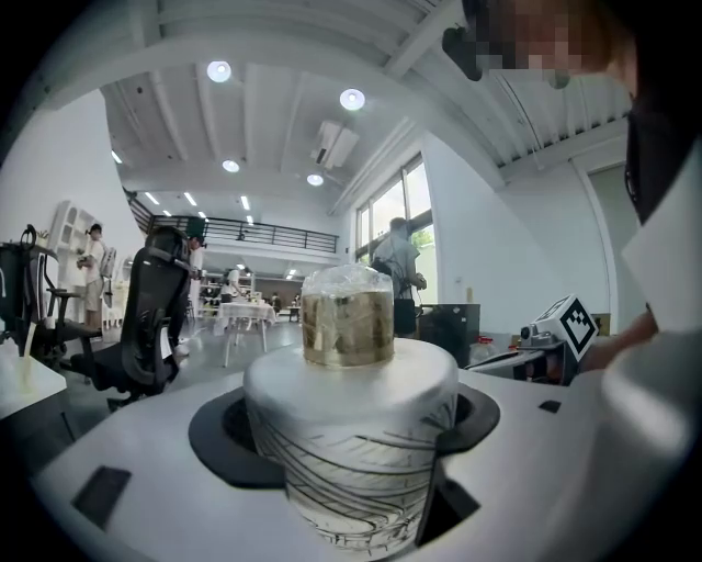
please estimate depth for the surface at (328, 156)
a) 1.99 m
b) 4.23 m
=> b)
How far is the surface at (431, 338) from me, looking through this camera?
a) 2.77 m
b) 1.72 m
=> b)
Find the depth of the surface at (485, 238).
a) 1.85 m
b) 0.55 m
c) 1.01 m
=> a)
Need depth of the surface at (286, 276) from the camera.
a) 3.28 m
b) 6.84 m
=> b)
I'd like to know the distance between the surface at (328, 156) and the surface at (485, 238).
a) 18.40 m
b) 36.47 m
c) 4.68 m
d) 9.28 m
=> c)
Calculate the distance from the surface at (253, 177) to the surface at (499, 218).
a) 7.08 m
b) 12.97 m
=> a)
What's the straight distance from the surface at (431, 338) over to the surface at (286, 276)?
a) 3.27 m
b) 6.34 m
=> b)
